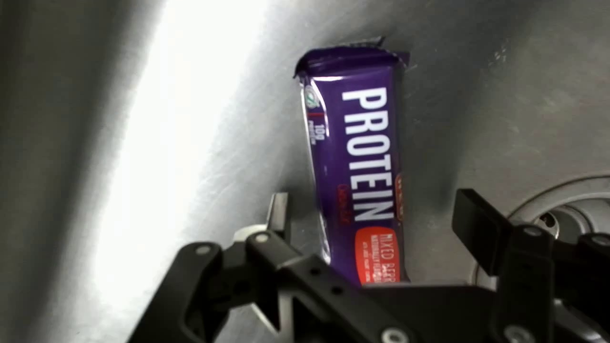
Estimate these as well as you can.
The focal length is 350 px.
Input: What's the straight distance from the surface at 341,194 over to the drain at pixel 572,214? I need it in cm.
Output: The straight-line distance between the surface at 341,194 and the drain at pixel 572,214 is 12.5 cm.
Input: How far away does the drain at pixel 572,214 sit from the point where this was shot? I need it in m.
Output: The distance from the camera to the drain at pixel 572,214 is 0.178 m.
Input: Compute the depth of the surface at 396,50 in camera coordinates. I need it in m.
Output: In camera coordinates, the surface at 396,50 has a depth of 0.149 m.
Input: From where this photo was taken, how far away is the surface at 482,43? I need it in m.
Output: From the viewpoint of this photo, the surface at 482,43 is 0.148 m away.
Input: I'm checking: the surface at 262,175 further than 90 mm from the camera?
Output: yes
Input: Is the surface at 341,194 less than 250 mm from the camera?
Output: yes
